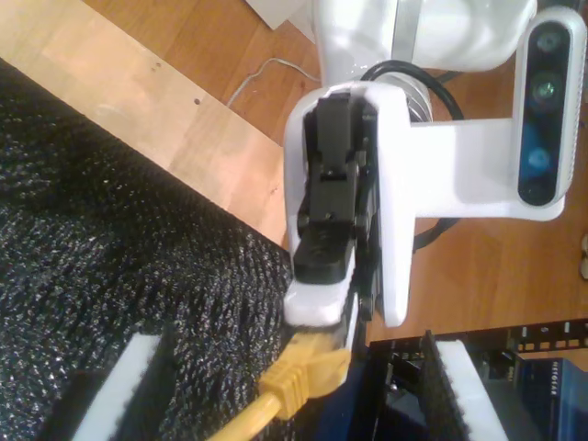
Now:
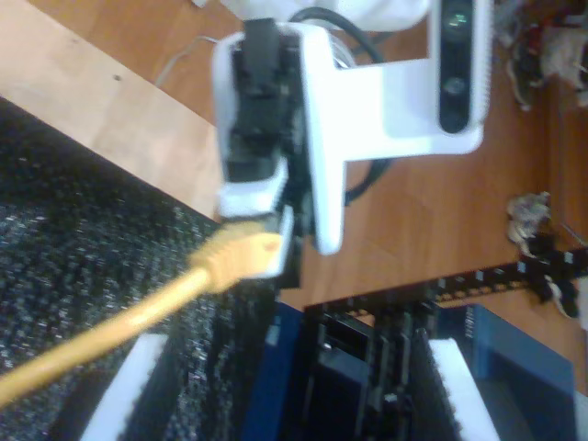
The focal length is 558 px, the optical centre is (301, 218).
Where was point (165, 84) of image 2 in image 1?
[237, 103]
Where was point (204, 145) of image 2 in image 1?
[277, 170]
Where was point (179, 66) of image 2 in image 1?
[251, 87]
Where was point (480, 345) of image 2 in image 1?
[566, 404]
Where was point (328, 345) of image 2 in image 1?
[395, 386]
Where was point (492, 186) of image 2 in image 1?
[566, 218]
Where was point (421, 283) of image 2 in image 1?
[502, 330]
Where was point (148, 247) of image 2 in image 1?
[220, 274]
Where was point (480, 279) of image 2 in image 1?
[567, 331]
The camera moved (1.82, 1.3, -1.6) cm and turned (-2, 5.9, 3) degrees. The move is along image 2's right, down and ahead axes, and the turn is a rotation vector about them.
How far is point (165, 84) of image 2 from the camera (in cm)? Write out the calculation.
In image 1: (237, 103)
Lens distortion: small
Corrected for the turn = (237, 103) rotated by (2, -5.9, -3) degrees = (170, 85)
Parallax in x = 170 - 165 = 5 px, too small to triangulate
Depth by eye ~ 184.7 cm
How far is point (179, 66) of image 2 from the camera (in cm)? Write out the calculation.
In image 1: (251, 87)
Lens distortion: small
Corrected for the turn = (251, 87) rotated by (2, -5.9, -3) degrees = (184, 68)
Parallax in x = 184 - 179 = 5 px, too small to triangulate
Depth by eye ~ 190.8 cm
